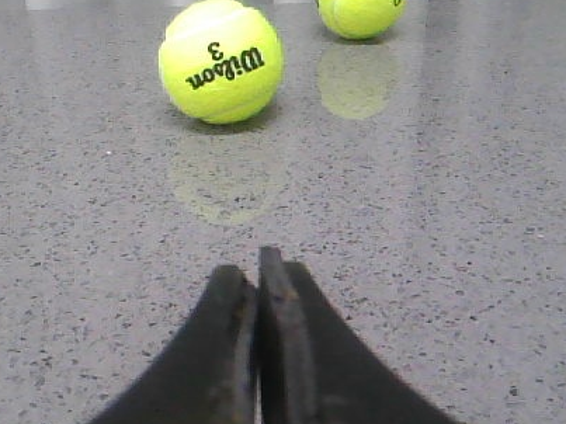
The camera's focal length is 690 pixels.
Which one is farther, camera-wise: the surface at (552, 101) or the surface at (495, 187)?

The surface at (552, 101)

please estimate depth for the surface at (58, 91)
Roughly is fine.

437 mm

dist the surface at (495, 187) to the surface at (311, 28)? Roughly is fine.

293 mm

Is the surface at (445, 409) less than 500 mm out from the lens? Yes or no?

Yes

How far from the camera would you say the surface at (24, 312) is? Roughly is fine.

240 mm

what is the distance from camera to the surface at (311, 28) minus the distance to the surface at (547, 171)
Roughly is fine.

235 mm

